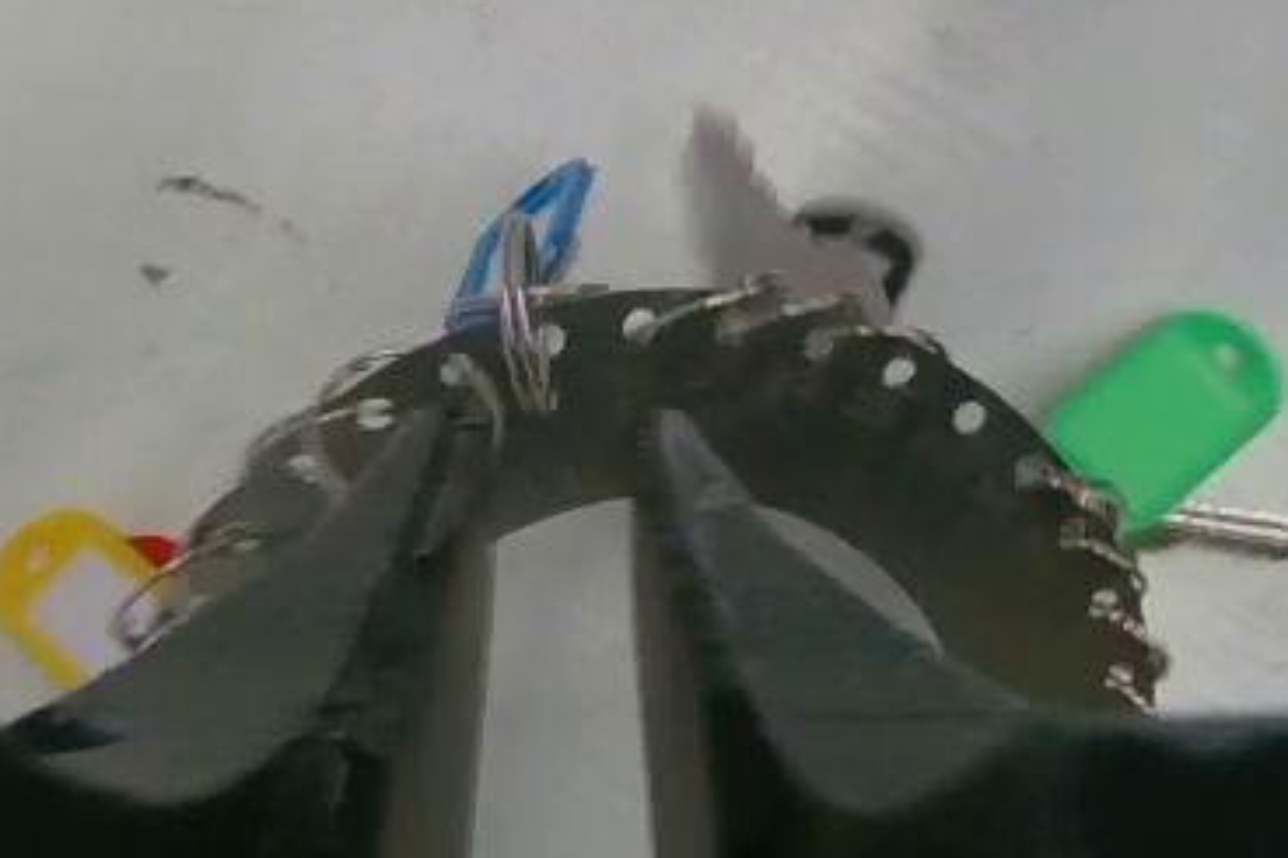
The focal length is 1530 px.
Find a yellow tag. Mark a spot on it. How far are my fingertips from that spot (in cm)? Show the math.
Where the fingertips would meet: pixel (557, 446), depth ≈ 14.9 cm
Yellow tag: pixel (64, 541), depth ≈ 24.8 cm
Ahead = object depth − fingertip depth = 24.8 − 14.9 = 9.9 cm
Right of the fingertips ≈ -8.2 cm
Down from the fingertips ≈ 2.8 cm
Straight-line distance = √(ahead² + right² + down²) = √(9.9² + (-8.2)² + 2.8²) = 13.2 cm
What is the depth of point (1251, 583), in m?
0.241
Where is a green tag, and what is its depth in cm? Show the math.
Location: (1177, 400)
Edges: (1120, 355), (1213, 468)
Size in the image = √((1213 − 1120)² + (468 − 355)²) = 146 px
True size ≈ 2.2 cm
Distance from the camera = focal length × true size ÷ size in the image = 1530 × 2.2 ÷ 146 = 23.1 cm
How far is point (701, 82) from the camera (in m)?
0.259
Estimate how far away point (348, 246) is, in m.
0.256
